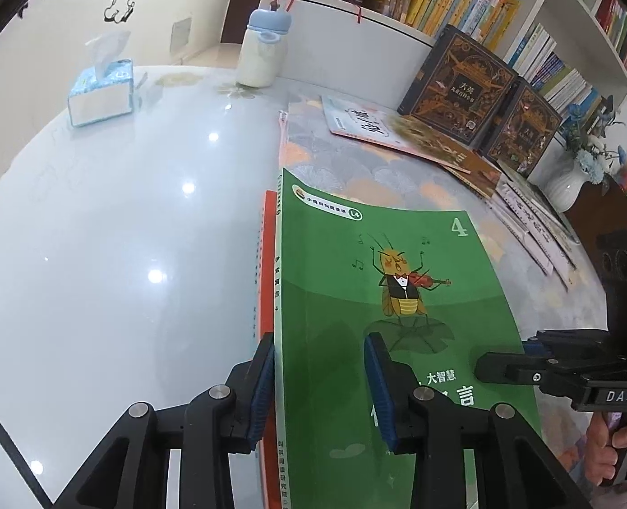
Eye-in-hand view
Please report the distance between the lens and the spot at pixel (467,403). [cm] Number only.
12.6
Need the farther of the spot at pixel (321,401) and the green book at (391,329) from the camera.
green book at (391,329)
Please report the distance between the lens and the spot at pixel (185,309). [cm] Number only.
15.2
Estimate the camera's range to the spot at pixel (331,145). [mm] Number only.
306
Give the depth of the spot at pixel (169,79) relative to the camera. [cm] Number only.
36.3
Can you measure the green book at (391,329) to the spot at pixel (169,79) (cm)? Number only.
50.5
